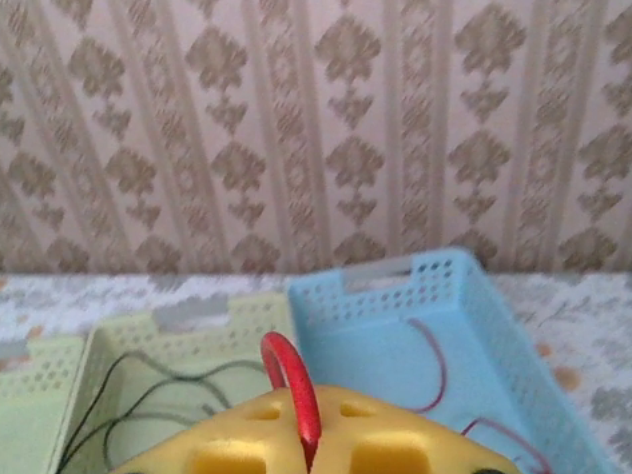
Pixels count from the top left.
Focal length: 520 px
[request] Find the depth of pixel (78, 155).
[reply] Close to 0.644 metres.
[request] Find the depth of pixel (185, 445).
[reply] Close to 0.071 metres.
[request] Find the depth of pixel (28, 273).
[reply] Close to 0.782 metres.
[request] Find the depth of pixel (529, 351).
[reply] Close to 0.471 metres.
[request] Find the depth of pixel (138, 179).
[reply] Close to 0.657 metres.
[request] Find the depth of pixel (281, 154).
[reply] Close to 0.616 metres.
